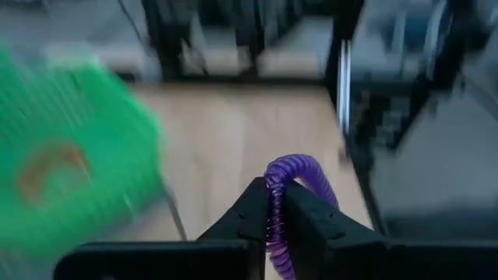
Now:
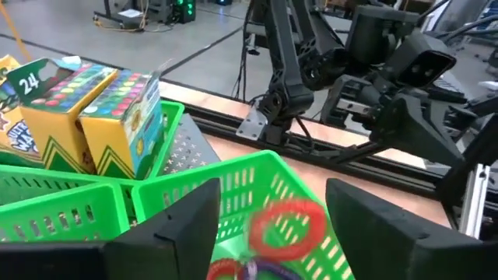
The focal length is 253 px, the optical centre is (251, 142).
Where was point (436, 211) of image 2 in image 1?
[321, 98]
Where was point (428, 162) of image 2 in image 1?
[318, 61]
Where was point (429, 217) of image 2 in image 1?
[315, 104]
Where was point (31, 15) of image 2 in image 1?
out of view
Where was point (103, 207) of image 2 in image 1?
out of view
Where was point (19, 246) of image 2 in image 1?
on the gripper
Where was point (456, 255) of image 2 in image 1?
on the gripper
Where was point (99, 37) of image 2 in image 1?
out of view
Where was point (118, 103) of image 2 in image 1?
out of view
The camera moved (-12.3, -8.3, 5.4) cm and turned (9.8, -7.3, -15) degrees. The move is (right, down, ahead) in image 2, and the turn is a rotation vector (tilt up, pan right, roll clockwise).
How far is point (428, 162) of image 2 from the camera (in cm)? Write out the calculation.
In image 1: (318, 61)
Lens distortion: small
With the camera's turn undone = (318, 61) rotated by (-9.8, 7.3, 15) degrees = (364, 128)
Parallax in x = 364 - 428 = -64 px
Pixels from centre = 364 - 251 = 113 px
Depth = (focal length * move right - pixels from centre * move ahead) / parallax = (253 * (-12.3) - 113 * 5.4) / (-64) = (-3111.9 - 610.2) / (-64) = -3722.1 / (-64) = 58.2 cm
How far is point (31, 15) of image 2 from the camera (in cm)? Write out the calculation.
In image 1: out of view, so can't triangulate
Depth by eye ≈ 370.4 cm
